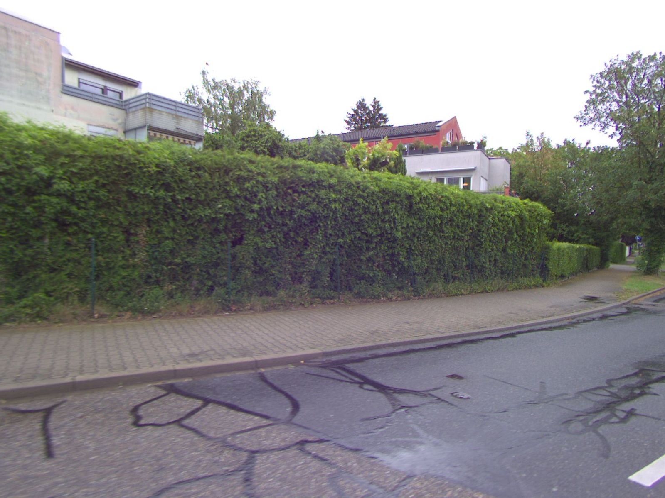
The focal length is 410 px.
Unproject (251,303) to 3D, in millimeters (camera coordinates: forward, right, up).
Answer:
(8091, -1614, -1041)

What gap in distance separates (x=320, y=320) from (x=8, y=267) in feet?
17.0

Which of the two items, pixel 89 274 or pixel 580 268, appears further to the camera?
pixel 580 268

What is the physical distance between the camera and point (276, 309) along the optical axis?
8224mm

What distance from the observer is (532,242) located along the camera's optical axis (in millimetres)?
15975

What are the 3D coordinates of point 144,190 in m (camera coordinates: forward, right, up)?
(7.08, -3.32, 0.99)

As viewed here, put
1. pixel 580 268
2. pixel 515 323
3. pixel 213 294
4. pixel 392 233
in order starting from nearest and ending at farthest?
pixel 213 294, pixel 515 323, pixel 392 233, pixel 580 268

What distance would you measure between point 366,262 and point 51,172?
6999 mm

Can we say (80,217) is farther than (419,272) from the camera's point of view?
No

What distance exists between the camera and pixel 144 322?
657 centimetres

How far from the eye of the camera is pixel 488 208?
44.4 ft

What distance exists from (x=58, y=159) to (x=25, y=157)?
443mm

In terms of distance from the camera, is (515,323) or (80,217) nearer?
(80,217)

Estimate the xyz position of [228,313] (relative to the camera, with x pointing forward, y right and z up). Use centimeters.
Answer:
(762, -196, -116)

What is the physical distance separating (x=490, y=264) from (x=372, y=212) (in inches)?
249

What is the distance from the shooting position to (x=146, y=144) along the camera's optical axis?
7349 mm

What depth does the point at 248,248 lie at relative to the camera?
836cm

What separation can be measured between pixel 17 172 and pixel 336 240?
6.19 metres

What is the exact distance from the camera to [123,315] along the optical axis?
676 cm

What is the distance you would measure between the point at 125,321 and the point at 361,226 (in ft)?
18.6

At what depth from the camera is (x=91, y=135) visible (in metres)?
7.14

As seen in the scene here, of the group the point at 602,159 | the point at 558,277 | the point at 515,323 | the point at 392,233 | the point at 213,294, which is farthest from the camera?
the point at 602,159

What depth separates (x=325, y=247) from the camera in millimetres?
9663
